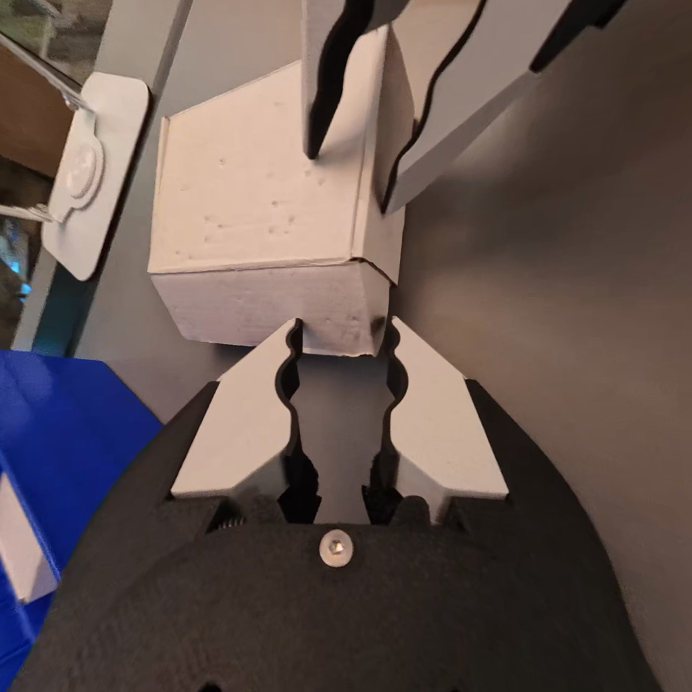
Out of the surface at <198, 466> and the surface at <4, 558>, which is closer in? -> The surface at <198, 466>.
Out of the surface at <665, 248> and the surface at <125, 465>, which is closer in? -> The surface at <665, 248>.
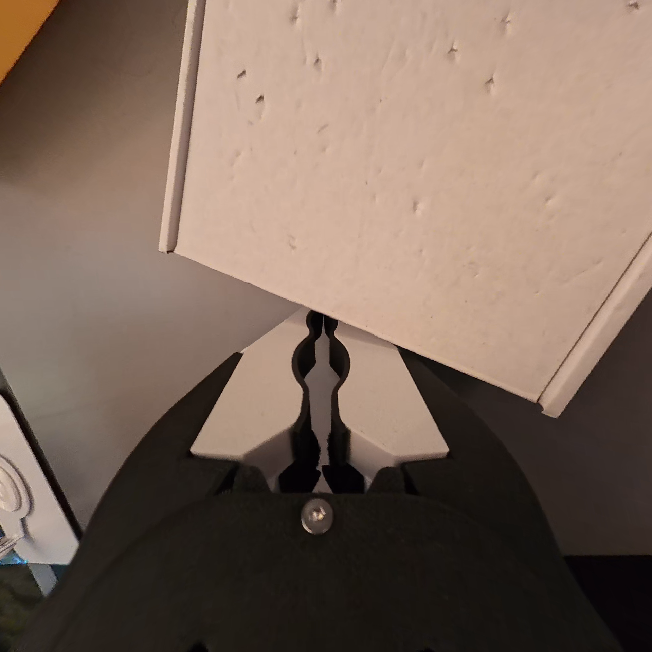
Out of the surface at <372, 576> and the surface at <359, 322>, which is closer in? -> The surface at <372, 576>.
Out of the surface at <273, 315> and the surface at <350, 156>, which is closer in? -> The surface at <350, 156>.
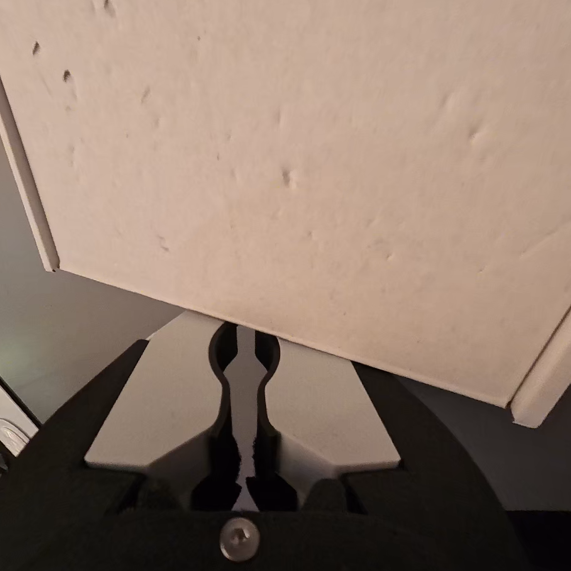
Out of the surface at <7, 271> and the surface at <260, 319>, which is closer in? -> The surface at <260, 319>.
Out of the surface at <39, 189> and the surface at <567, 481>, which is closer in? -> The surface at <39, 189>.
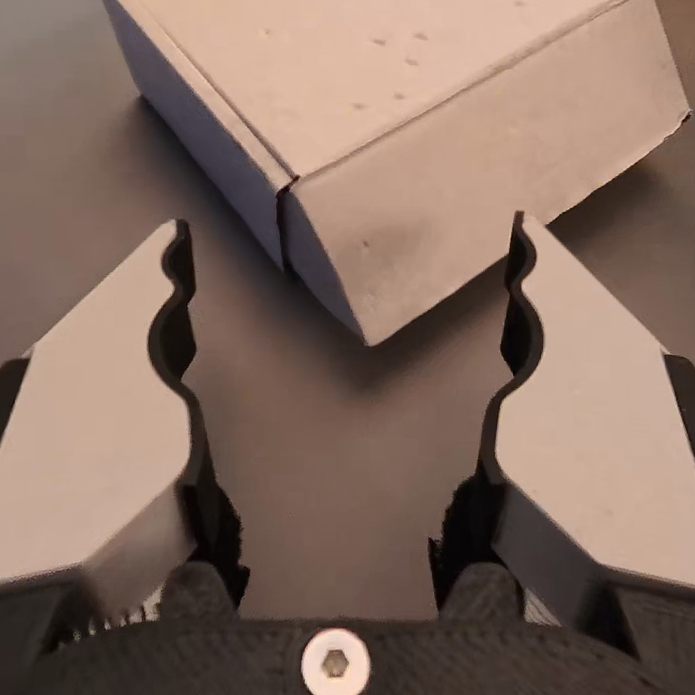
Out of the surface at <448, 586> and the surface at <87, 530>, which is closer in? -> The surface at <87, 530>.
